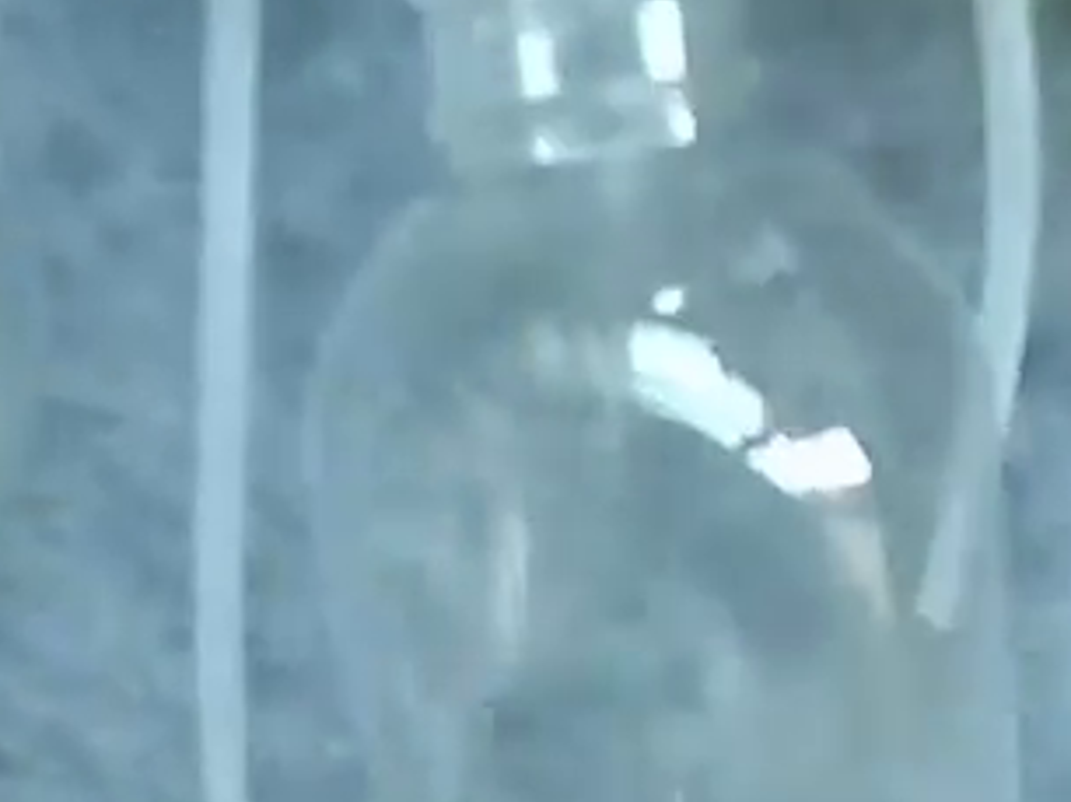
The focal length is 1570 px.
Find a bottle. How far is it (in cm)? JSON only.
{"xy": [649, 386], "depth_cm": 10.9}
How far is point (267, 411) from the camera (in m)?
0.117
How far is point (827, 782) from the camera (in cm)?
11.9
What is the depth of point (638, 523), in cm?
11.2
